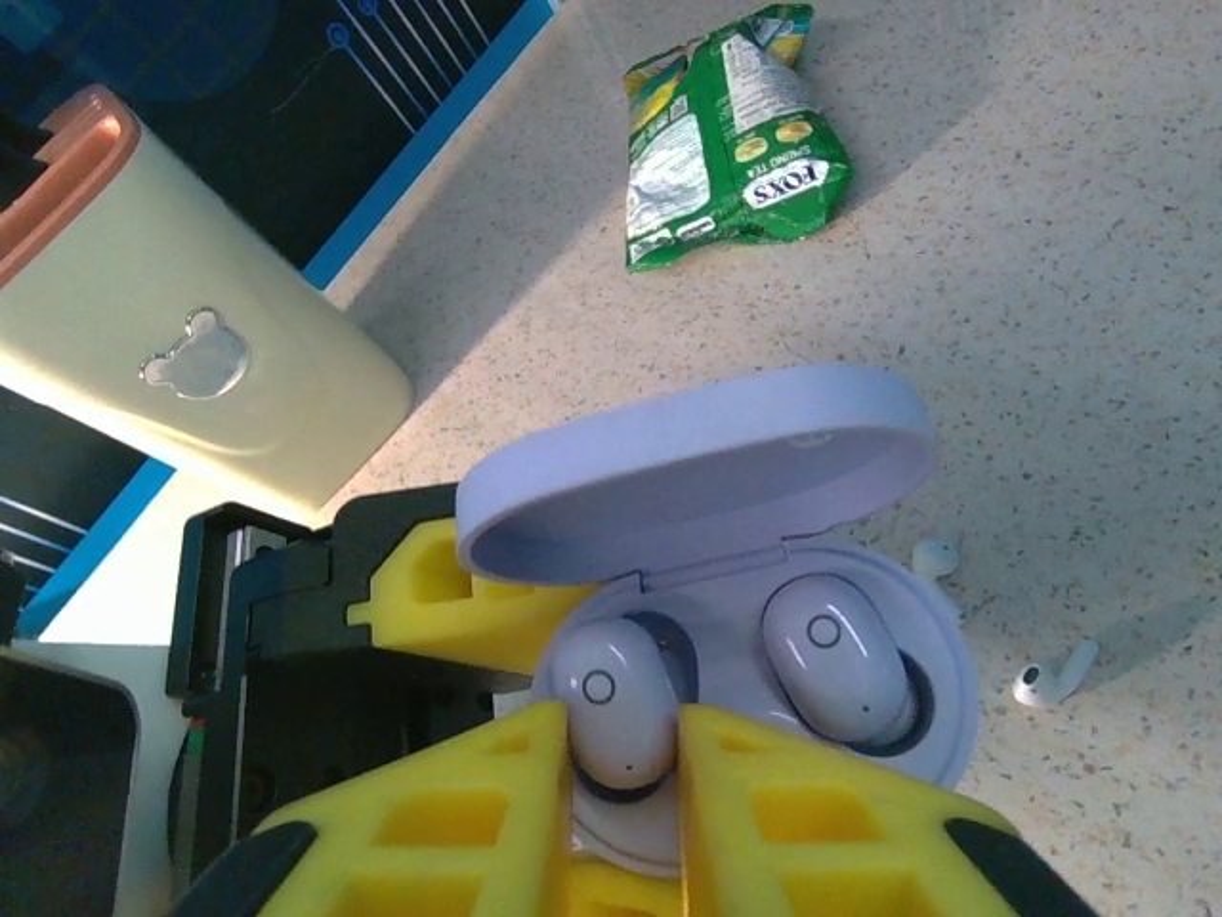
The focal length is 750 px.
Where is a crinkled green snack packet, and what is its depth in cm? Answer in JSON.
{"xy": [736, 134], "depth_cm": 40.1}
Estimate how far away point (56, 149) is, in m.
0.346
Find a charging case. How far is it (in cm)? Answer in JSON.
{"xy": [930, 711], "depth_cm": 9.2}
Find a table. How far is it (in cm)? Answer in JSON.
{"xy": [1070, 287], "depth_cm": 31.4}
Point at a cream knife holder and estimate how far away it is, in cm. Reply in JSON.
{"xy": [191, 363], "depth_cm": 36.5}
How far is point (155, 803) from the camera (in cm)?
10.9
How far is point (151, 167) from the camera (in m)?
0.320
